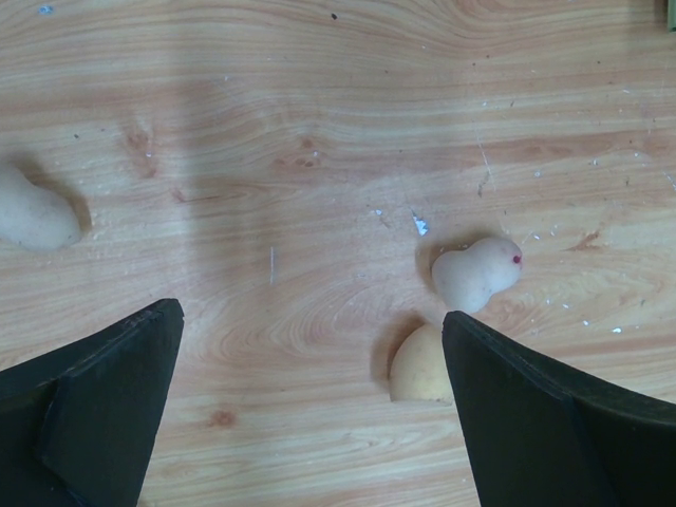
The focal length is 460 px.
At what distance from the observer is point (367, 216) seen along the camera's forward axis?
10.82 inches

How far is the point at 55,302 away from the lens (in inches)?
9.82

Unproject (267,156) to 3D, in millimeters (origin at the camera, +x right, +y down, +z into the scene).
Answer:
(-40, -55, 257)

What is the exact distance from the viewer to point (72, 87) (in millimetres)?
230

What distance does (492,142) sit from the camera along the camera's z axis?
281mm

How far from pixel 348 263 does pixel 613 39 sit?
0.209 meters

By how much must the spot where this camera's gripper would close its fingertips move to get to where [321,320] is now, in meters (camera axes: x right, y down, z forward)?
(-0.002, 0.021, 0.134)

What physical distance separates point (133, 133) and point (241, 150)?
0.058 metres

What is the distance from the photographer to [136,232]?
0.822 feet

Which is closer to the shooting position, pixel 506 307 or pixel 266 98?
pixel 266 98

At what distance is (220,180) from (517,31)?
0.192m

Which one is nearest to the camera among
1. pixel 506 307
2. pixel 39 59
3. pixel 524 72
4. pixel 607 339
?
pixel 39 59

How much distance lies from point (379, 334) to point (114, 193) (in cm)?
17.8

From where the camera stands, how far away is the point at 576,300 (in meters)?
0.315

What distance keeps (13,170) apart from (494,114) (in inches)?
10.37

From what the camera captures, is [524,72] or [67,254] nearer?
[67,254]

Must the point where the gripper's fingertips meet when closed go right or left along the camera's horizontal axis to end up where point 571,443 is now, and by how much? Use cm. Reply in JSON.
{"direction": "right", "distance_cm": 4.7}

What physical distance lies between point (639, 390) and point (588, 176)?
0.544 ft

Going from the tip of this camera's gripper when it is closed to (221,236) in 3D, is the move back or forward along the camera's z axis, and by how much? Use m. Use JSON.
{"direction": "forward", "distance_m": 0.111}

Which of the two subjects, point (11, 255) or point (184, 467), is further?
point (184, 467)

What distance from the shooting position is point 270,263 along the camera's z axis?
26.9cm

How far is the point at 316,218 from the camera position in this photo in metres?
0.269

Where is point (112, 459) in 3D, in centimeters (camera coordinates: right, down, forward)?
(-5.0, 4.6, 9.7)

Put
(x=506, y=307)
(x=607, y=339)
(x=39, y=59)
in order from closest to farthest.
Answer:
(x=39, y=59) → (x=506, y=307) → (x=607, y=339)

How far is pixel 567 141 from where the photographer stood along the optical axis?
0.290 metres

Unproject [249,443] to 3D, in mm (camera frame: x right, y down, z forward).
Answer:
(-57, 123, 290)

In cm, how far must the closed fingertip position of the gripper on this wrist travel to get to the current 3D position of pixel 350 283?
13.3
